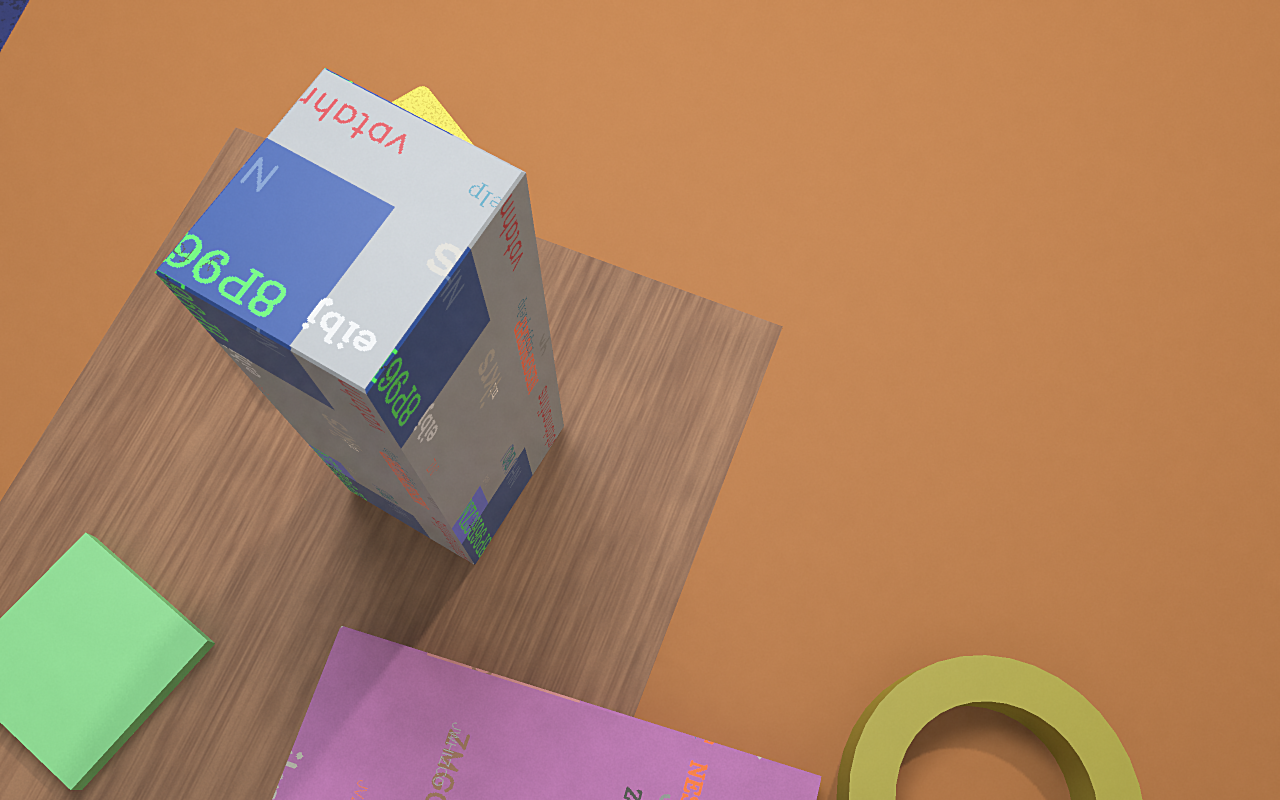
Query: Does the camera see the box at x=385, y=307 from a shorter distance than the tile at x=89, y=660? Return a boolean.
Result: true
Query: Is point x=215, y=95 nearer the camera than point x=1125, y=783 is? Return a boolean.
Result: false
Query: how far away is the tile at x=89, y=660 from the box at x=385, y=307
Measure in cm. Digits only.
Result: 25.8
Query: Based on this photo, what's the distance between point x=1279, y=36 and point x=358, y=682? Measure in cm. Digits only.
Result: 55.2
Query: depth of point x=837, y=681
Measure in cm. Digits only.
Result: 43.4
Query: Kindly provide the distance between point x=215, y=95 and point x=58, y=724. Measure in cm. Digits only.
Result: 30.1
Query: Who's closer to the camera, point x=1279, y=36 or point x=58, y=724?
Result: point x=58, y=724
